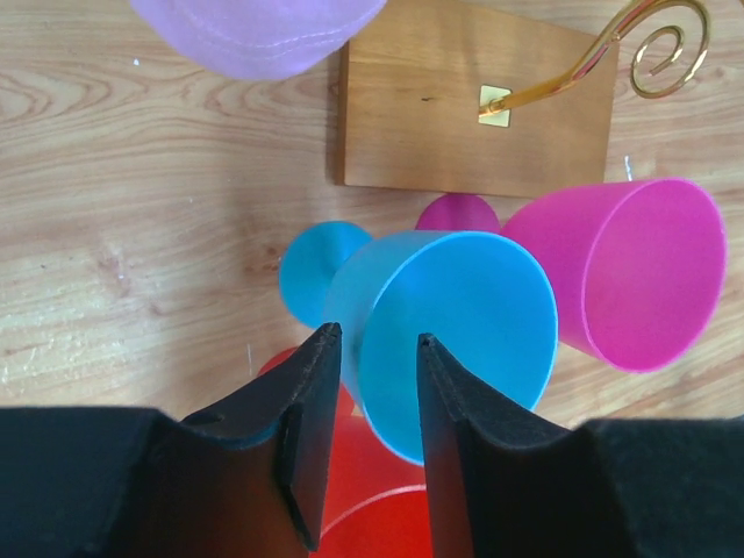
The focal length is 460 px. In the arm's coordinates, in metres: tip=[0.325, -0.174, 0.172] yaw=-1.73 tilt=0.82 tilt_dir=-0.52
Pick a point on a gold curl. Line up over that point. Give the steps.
Gold curl: at (593, 58)
Going straight down, the gripper lands at: (294, 282)
Offset right in the picture ≈ 0.133 m
Offset up in the picture ≈ 0.124 m
Picture right, in the arm's axes = (cos(yaw), sin(yaw)) = (cos(-1.73), sin(-1.73)) = (-0.159, -0.987)
Picture up, in the arm's axes = (-sin(yaw), cos(yaw)) = (0.987, -0.159)
Move = offset right × picture right + offset up × picture up = 0.133 × (-0.159, -0.987) + 0.124 × (0.987, -0.159) = (0.101, -0.151) m
Goal = tip + move = (0.325, -0.174) + (0.101, -0.151) = (0.426, -0.325) m
Length of the move = √(0.101² + (-0.151)²) = 0.182 m
Already lined up (within 0.02 m)? 0.182 ≥ 0.02, so no
